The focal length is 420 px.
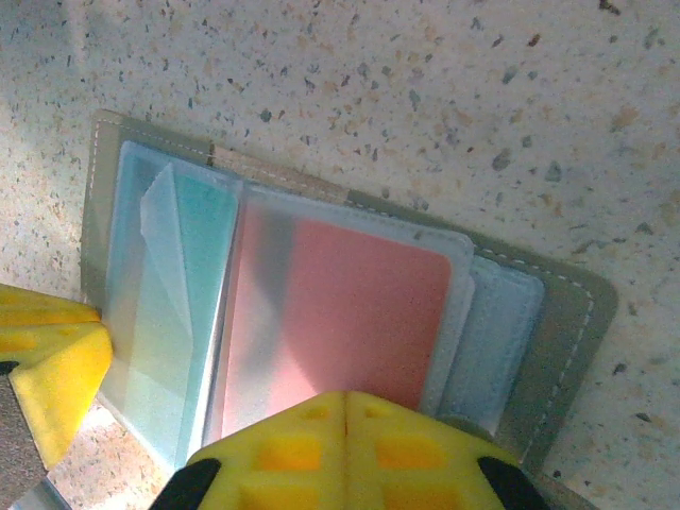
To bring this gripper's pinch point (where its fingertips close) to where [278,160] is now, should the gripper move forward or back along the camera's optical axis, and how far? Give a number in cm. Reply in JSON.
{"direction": "forward", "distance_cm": 1.7}

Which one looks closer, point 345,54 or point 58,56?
point 345,54

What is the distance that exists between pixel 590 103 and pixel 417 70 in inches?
1.37

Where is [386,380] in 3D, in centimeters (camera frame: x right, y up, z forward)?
(1.0, -2.7, 9.2)

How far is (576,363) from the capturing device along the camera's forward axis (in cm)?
7.8

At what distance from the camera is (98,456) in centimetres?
17.1

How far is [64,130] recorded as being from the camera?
0.539 ft

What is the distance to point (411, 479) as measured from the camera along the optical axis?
0.058m

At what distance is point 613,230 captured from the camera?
0.241 ft

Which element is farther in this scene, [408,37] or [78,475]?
[78,475]

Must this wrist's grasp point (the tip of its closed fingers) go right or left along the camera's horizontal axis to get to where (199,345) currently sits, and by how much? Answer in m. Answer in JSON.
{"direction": "left", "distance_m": 0.043}

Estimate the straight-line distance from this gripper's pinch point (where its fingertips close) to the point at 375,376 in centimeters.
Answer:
1.0

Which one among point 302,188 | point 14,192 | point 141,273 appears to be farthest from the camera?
point 14,192

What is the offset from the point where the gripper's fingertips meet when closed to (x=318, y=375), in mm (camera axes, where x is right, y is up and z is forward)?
(-7, 6, 8)

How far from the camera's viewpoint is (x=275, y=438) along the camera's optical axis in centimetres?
7.1

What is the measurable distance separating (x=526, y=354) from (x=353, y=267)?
0.129 feet

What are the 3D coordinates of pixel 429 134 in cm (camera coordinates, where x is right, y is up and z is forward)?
(1.9, 2.7, 8.9)

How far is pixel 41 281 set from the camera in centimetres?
18.4

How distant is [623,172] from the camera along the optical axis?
72mm

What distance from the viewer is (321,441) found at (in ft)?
0.227

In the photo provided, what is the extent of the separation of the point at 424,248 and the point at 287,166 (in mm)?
45

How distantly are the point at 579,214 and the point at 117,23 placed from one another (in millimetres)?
156

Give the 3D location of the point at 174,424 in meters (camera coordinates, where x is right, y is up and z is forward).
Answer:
(-0.053, -0.052, 0.131)

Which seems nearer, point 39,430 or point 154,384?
point 39,430

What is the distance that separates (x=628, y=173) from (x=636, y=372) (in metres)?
0.035

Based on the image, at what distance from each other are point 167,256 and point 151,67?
6.3 cm

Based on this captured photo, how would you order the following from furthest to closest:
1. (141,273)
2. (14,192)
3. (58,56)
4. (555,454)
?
(14,192) > (58,56) > (141,273) > (555,454)
